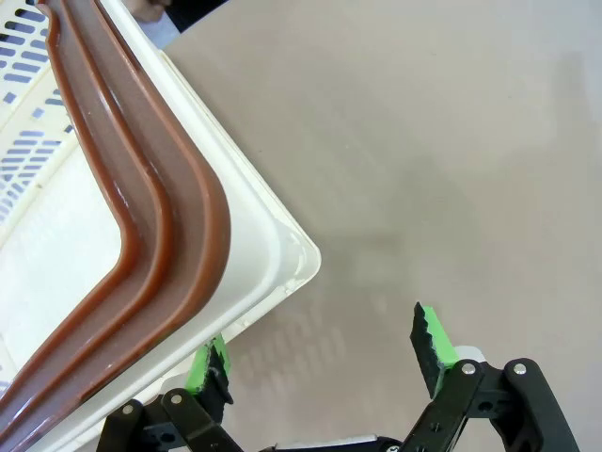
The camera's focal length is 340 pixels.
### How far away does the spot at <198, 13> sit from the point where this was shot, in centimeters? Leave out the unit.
28.7

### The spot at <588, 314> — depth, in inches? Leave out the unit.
8.2

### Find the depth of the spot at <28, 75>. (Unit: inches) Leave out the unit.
7.1

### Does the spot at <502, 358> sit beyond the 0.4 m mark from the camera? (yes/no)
no

